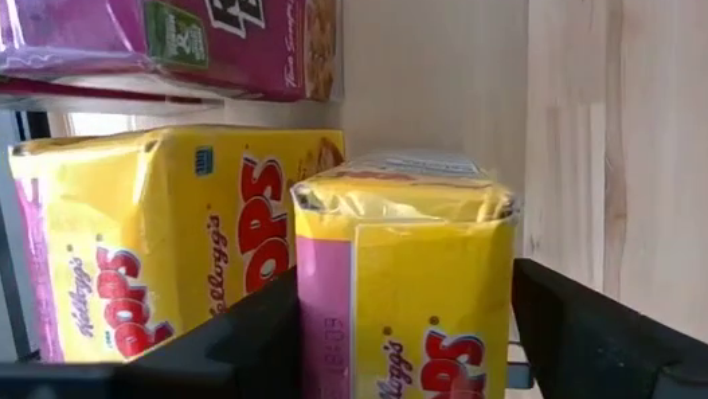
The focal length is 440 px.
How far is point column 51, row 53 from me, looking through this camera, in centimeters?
9.3 cm
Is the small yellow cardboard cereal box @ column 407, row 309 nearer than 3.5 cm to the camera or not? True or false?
False
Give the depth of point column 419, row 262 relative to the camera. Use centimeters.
7.3 cm
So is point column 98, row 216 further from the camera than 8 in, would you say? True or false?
False
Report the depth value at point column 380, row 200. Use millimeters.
73 mm
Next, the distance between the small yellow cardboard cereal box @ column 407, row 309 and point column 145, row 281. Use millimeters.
52 mm
